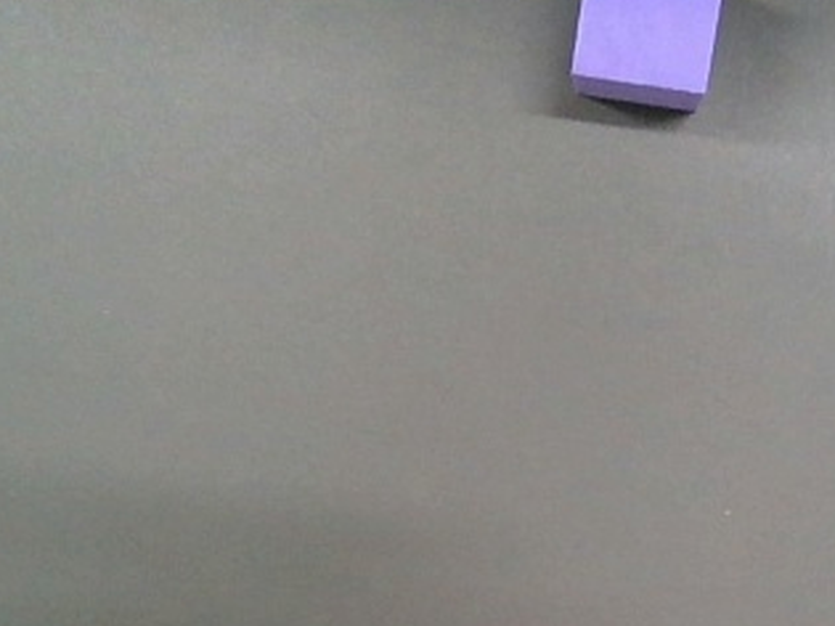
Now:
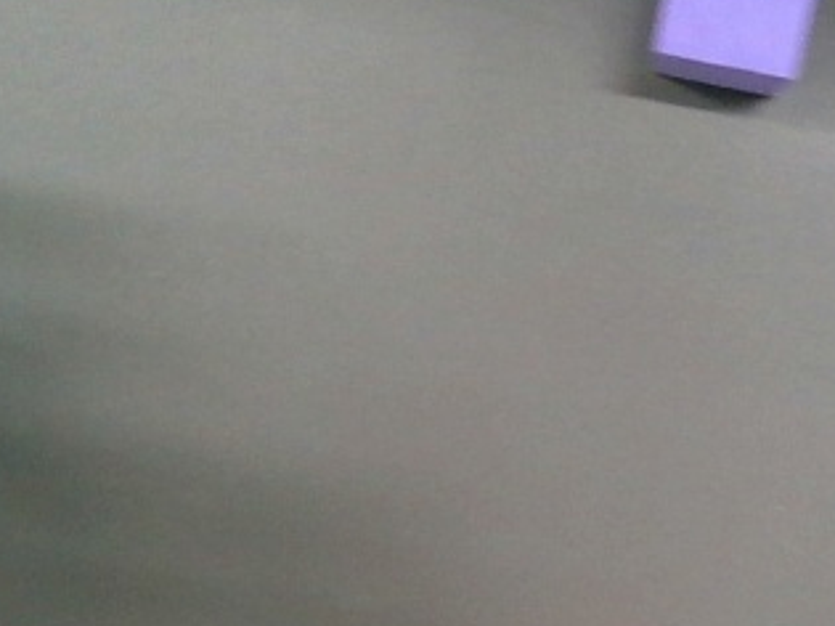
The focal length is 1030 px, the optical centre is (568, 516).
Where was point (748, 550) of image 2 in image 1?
[696, 555]
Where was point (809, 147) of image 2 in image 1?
[732, 158]
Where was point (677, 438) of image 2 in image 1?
[619, 449]
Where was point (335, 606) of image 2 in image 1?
out of view
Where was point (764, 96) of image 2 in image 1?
[684, 111]
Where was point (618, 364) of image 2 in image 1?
[558, 379]
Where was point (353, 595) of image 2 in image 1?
[312, 616]
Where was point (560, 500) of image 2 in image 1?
[509, 514]
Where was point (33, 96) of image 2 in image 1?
out of view
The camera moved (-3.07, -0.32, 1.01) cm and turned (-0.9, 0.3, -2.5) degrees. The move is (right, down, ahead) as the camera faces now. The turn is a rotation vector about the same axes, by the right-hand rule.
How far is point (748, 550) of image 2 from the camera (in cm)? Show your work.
Match in image 1: (696, 555)
Lens distortion: small
With the camera's turn undone = (696, 555) rotated by (0.9, -0.3, 2.5) degrees = (689, 544)
Shift in x = 689 - 748 = -59 px
Pixels from centre = 689 - 568 = 121 px
Depth = (focal length · move right - pixels from centre · move ahead) / shift = (1030 · (-3.07) - 121 · 1.01) / (-59) = (-3162.1 - 122.21) / (-59) = -3284.31 / (-59) = 55.7 cm
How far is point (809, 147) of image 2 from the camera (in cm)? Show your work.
Match in image 1: (732, 158)
Lens distortion: small
With the camera's turn undone = (732, 158) rotated by (0.9, -0.3, 2.5) degrees = (743, 148)
Shift in x = 743 - 809 = -66 px
Pixels from centre = 743 - 568 = 175 px
Depth = (focal length · move right - pixels from centre · move ahead) / shift = (1030 · (-3.07) - 175 · 1.01) / (-66) = (-3162.1 - 176.75) / (-66) = -3338.85 / (-66) = 50.6 cm
